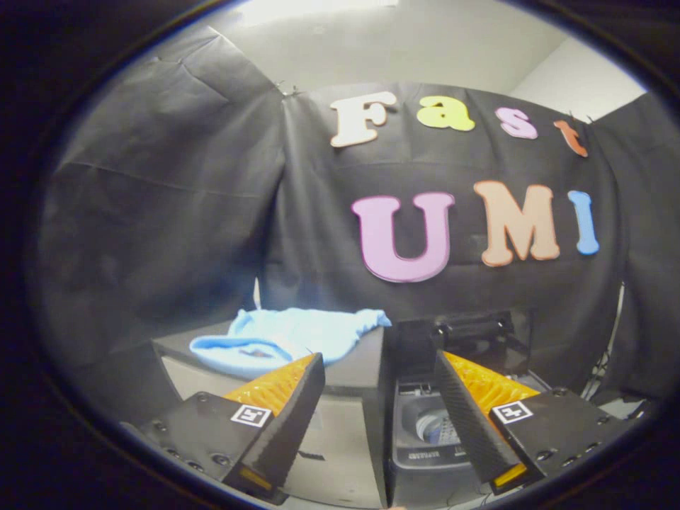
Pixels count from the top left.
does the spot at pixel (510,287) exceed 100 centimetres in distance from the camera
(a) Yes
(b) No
b
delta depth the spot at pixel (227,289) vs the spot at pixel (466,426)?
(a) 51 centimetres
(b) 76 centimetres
a
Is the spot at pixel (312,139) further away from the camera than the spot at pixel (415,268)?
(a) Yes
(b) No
a
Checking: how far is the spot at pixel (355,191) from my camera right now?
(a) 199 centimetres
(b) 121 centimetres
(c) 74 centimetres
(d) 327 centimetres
c
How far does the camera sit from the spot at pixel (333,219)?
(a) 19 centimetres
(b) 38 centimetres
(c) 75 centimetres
c
